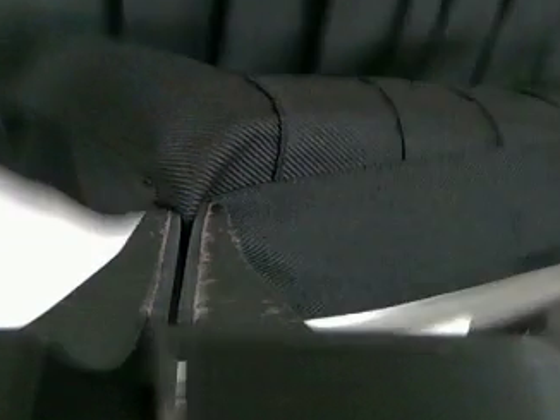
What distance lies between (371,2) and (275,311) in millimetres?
294

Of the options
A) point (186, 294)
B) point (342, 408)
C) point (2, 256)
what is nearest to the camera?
point (342, 408)

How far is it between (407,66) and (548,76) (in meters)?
0.15

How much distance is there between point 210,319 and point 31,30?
20.4 centimetres

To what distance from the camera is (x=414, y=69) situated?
39.3 centimetres

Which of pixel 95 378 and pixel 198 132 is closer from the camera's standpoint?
pixel 95 378

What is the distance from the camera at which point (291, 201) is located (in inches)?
8.12

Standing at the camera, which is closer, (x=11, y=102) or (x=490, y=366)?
(x=490, y=366)

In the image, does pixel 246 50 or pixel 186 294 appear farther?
pixel 246 50

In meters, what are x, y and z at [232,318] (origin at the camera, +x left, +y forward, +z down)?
(0.006, 0.085, 0.013)

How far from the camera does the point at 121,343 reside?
73mm

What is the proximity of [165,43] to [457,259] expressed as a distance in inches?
5.91

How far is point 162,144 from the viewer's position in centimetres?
18.8

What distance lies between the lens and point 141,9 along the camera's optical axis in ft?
0.90

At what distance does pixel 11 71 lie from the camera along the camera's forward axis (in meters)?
0.24

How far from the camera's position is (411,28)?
1.237 feet

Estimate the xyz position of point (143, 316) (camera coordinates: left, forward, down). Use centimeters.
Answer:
(1.7, 8.4, 1.3)

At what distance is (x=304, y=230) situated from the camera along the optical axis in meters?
0.21

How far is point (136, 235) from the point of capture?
0.390ft

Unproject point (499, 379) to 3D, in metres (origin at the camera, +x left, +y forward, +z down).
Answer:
(-0.010, 0.034, 0.008)

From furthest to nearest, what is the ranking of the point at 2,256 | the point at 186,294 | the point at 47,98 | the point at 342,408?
1. the point at 2,256
2. the point at 47,98
3. the point at 186,294
4. the point at 342,408

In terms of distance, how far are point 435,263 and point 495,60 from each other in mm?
238

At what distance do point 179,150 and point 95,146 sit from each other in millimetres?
33
